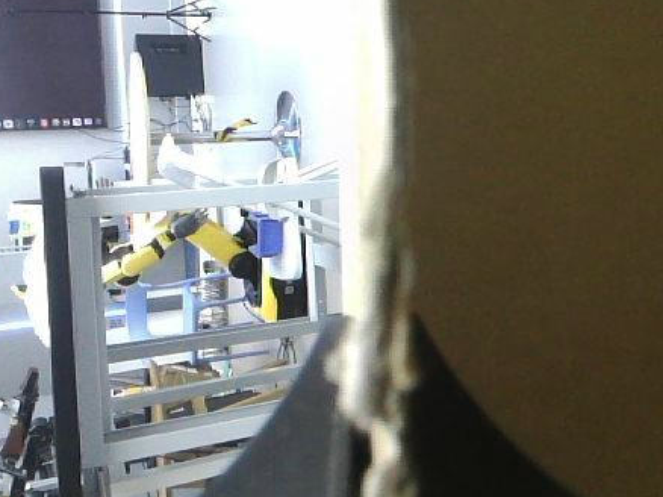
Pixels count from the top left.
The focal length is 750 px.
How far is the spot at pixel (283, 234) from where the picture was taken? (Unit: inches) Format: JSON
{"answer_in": 93.6}
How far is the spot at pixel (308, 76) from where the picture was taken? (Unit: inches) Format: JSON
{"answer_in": 124.1}
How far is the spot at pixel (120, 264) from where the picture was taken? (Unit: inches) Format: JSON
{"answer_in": 131.7}
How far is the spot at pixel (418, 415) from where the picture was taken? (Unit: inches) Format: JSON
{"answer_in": 3.4}
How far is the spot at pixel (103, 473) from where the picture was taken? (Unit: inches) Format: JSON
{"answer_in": 74.5}
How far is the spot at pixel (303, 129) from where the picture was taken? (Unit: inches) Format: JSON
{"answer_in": 126.8}
